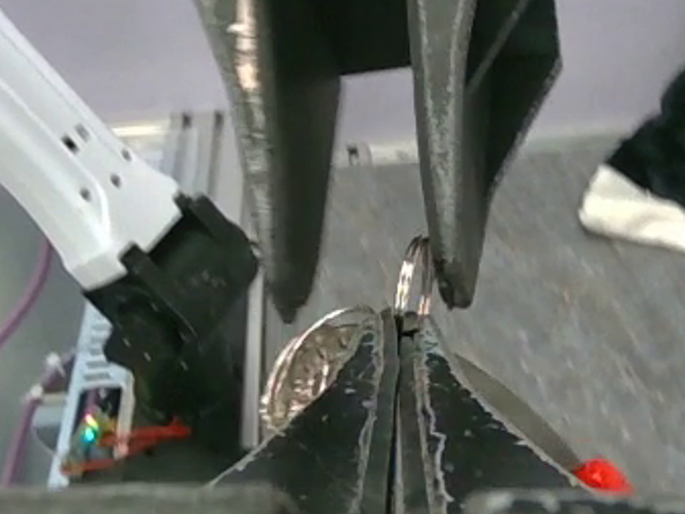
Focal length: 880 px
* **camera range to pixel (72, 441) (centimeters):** 57.3
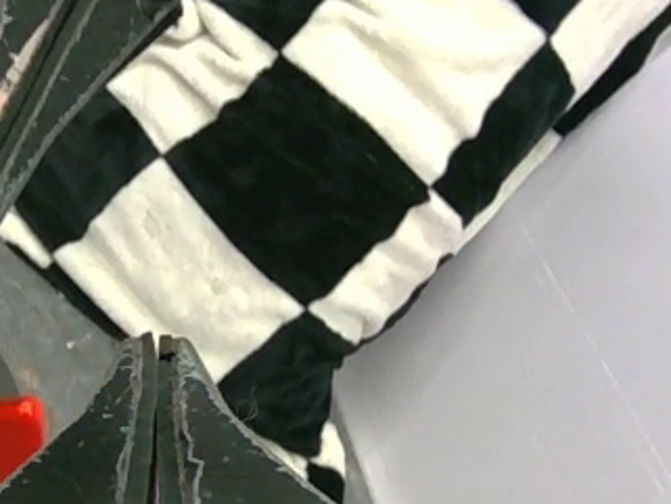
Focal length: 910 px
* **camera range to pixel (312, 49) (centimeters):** 66.4
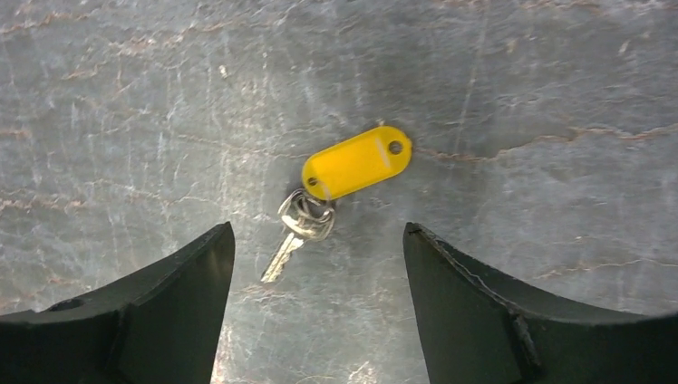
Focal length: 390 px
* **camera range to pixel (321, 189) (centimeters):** 17.5
